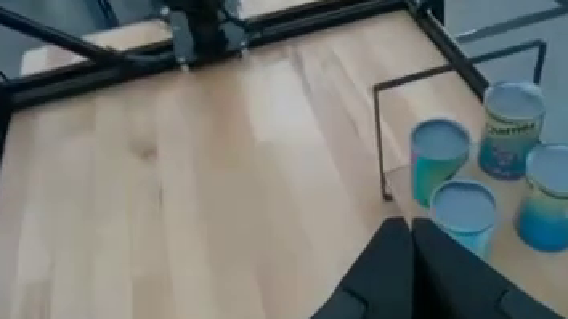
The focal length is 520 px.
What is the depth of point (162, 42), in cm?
94.9
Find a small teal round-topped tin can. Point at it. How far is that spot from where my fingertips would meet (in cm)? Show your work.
Where the fingertips would meet: at (402, 240), depth: about 10.9 cm
Small teal round-topped tin can: at (440, 138), depth: about 56.1 cm
Forward = object depth - fingertip depth = 56.1 - 10.9 = 45.2 cm
Right of the fingertips: about 8.4 cm
Down from the fingertips: about -3.3 cm
Distance = sqrt(forward^2 + right^2 + down^2) = sqrt(45.2^2 + 8.4^2 + (-3.3)^2) = 46.1 cm
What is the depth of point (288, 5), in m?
1.02
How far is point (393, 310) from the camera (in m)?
0.07
